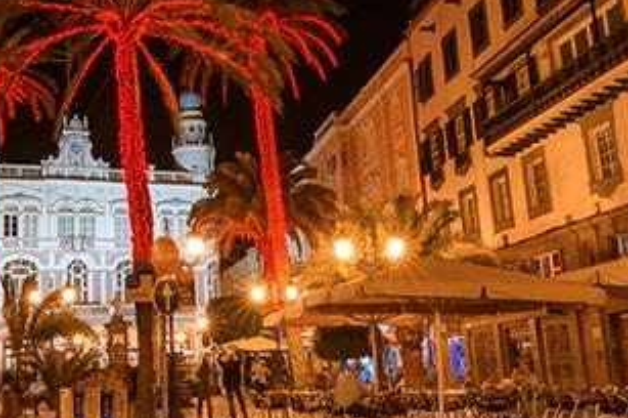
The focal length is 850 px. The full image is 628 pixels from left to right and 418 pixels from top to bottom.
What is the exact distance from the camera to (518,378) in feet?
72.8

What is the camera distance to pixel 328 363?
37.0 m

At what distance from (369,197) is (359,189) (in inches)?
88.1

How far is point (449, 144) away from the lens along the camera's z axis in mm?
35948

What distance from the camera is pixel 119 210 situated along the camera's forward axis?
71.8m

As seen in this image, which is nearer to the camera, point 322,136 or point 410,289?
point 410,289

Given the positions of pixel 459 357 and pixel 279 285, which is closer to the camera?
pixel 279 285

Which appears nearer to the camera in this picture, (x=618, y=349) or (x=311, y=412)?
(x=311, y=412)

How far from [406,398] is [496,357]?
1582 cm

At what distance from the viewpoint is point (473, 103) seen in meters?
33.5

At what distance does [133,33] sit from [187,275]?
23.1 ft

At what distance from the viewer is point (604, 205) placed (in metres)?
26.3

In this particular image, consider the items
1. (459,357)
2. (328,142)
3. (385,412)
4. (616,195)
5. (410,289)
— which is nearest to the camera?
(410,289)

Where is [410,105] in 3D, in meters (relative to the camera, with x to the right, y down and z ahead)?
(4.38, -4.79, 39.76)

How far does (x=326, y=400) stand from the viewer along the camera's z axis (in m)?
18.5

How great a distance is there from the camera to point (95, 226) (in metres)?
70.4

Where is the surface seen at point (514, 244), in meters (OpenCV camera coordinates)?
(7.02, 1.25, 30.96)

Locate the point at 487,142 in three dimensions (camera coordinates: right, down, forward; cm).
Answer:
(613, -239, 3100)

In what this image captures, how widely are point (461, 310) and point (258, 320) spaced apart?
993 inches

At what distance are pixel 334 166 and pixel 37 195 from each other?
2978cm

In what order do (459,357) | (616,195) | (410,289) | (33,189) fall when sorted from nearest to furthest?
(410,289)
(616,195)
(459,357)
(33,189)

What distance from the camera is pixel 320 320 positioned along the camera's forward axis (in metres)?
19.9

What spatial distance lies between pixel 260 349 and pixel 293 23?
459 inches
